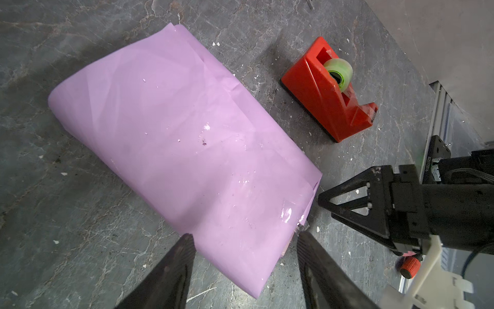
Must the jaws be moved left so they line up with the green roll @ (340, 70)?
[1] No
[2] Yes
1
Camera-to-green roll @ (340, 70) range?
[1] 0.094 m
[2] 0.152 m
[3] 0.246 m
3
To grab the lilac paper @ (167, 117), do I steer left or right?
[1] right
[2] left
2
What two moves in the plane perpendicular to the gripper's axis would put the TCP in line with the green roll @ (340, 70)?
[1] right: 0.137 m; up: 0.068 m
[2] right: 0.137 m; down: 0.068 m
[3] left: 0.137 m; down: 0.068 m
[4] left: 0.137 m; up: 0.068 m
1
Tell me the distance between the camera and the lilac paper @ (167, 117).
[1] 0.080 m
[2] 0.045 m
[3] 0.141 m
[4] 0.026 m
3
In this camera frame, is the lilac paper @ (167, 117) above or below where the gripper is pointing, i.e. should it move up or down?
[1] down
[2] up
2
